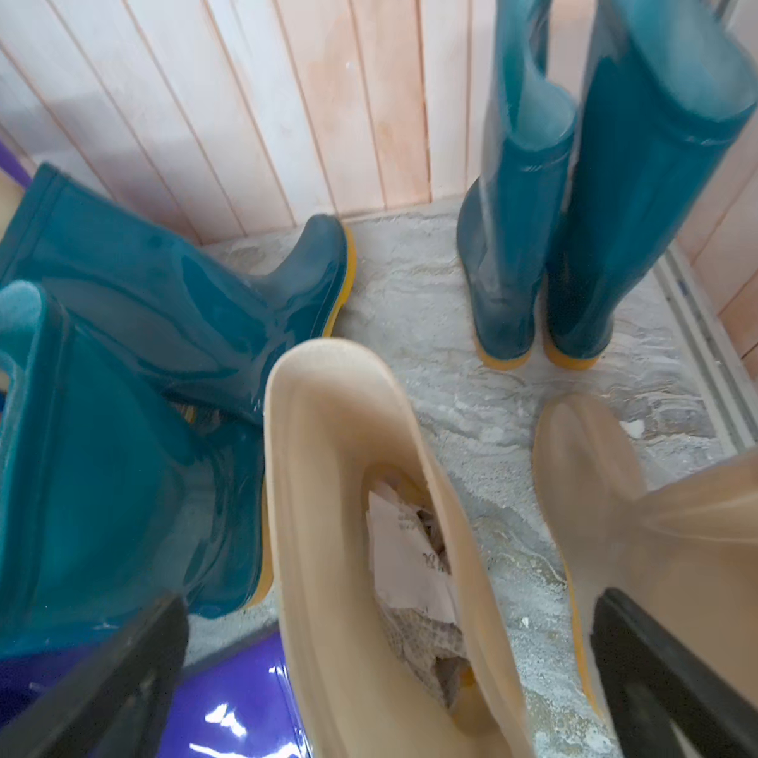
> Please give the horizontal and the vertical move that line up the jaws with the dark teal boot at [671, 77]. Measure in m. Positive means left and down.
(-0.139, -0.117)
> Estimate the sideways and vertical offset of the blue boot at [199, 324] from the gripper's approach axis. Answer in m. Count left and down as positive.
(0.170, 0.041)
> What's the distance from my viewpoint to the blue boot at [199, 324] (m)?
0.368
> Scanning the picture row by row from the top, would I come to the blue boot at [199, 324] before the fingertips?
yes
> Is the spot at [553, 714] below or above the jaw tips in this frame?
below
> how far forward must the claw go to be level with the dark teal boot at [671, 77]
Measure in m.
0.191
